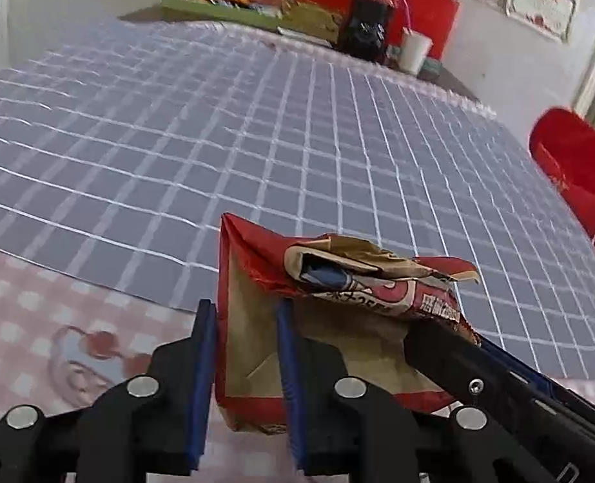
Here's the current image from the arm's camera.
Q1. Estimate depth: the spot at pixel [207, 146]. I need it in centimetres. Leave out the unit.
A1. 35.8

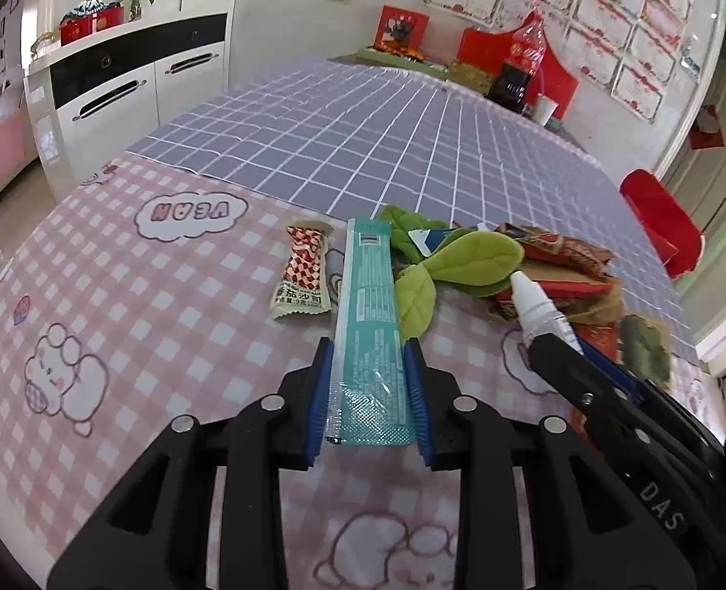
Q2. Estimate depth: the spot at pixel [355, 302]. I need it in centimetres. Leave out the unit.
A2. 14.7

